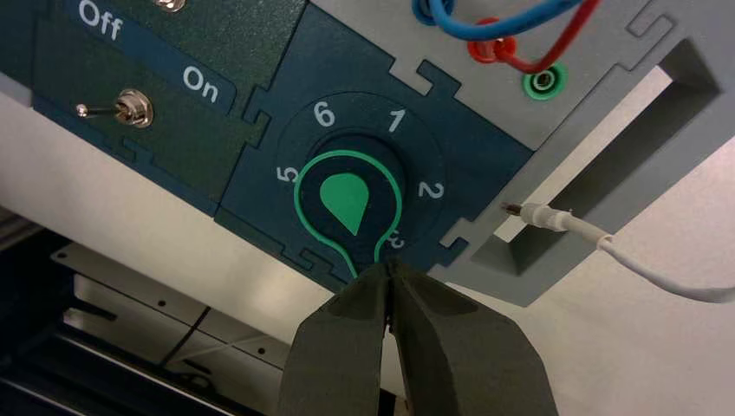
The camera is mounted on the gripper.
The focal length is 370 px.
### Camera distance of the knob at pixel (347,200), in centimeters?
13.8 centimeters from the camera.

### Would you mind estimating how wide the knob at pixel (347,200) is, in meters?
0.045 meters, roughly.

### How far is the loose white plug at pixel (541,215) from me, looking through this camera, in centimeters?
It's about 12.2 centimeters away.

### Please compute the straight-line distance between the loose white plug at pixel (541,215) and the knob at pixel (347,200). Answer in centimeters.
About 6.8 centimeters, straight-line.

